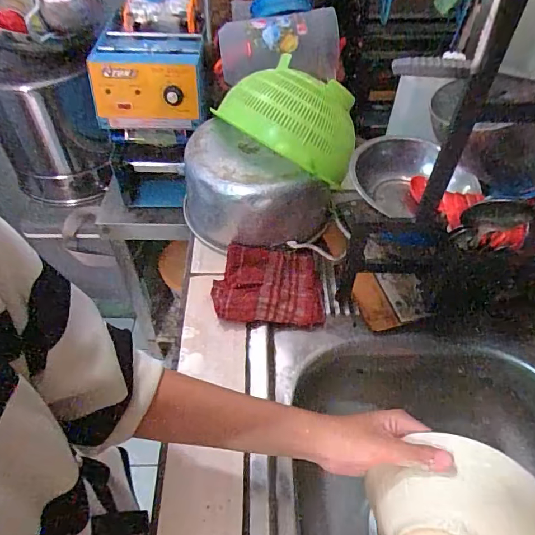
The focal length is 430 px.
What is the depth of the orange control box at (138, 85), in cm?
88.4
